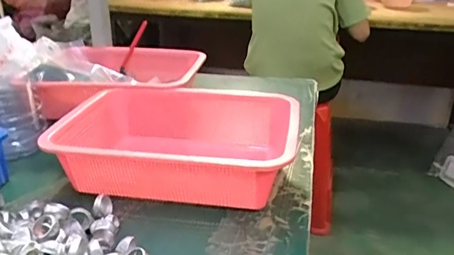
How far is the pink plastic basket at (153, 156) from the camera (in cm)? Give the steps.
Opposite edges: (43, 132), (294, 156)
Physical size ≈ 33.4 cm
Size in the image = sqrt((294 - 43)^2 + (156 - 132)^2) = 252 px
Focal length ≈ 430 px
Depth = focal length * physical size / size in the image = 430 * 33.4 / 252 = 57.0 cm
